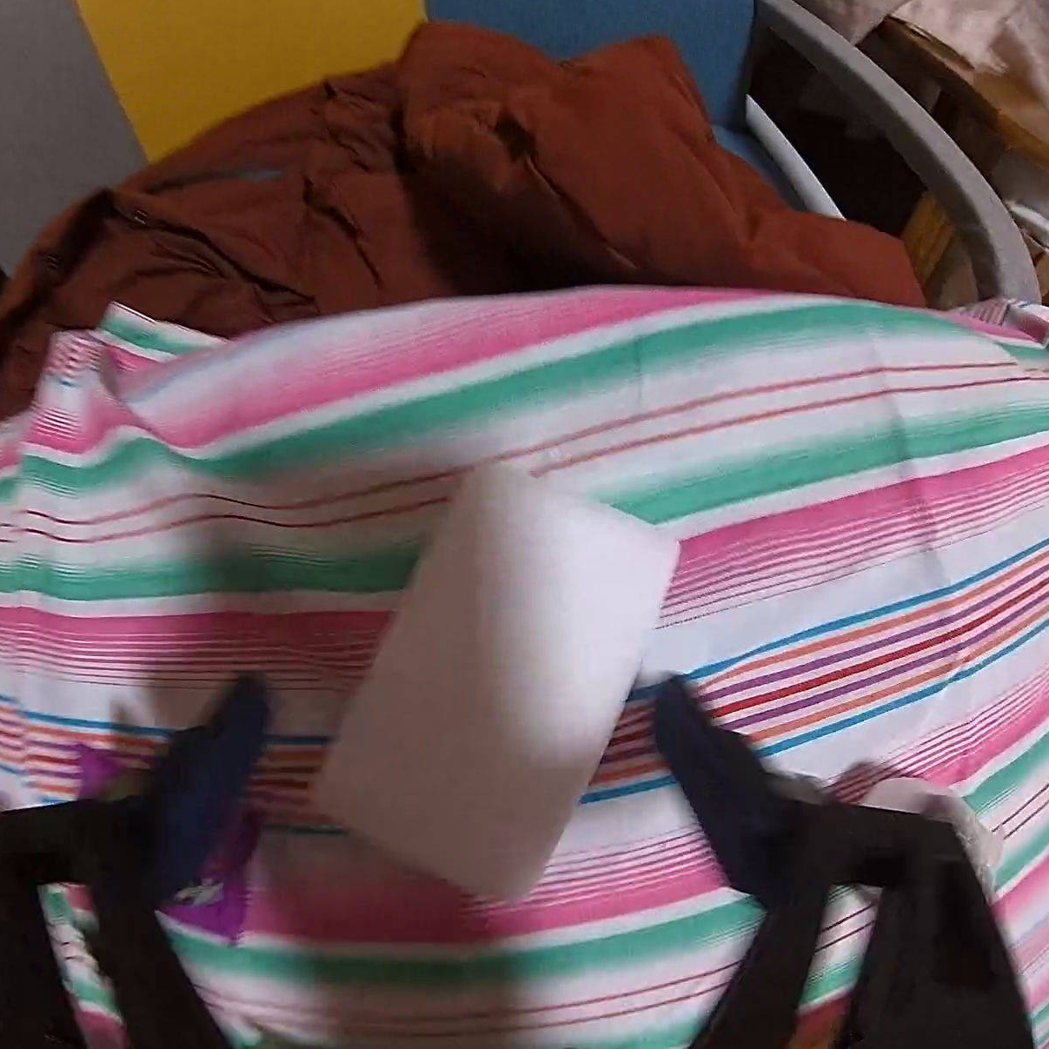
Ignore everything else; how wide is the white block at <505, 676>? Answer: 5.7 cm or so.
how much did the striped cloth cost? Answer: i can't tell its price from a photo.
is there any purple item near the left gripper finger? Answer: yes, there is
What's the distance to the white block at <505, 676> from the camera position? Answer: It's roughly 11.7 cm from the lens.
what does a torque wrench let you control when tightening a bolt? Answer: how much turning force is applied
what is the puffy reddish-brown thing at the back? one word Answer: jacket
